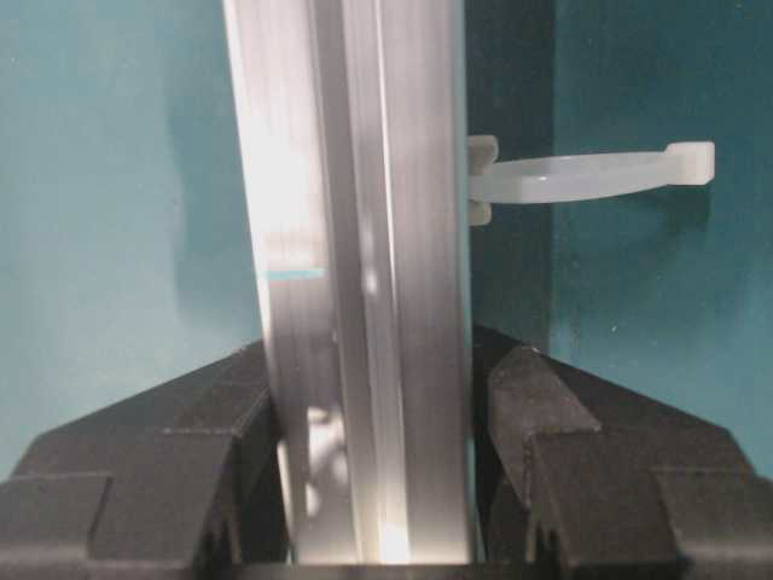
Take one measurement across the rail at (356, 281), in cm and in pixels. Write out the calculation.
Real size ~ 3.2 cm
Opposite edges: (258, 284), (468, 279)
Size in the image = sqrt((468 - 258)**2 + (284 - 279)**2) = 210 px
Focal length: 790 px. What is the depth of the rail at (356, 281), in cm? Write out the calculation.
Depth = focal length * real size / size in the image = 790 * 3.2 / 210 = 12.0 cm
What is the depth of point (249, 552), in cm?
11.2
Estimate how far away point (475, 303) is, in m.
0.174
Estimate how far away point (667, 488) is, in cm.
7.8
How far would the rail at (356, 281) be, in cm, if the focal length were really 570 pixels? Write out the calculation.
Depth = focal length * real size / size in the image = 570 * 3.2 / 210 = 8.7 cm
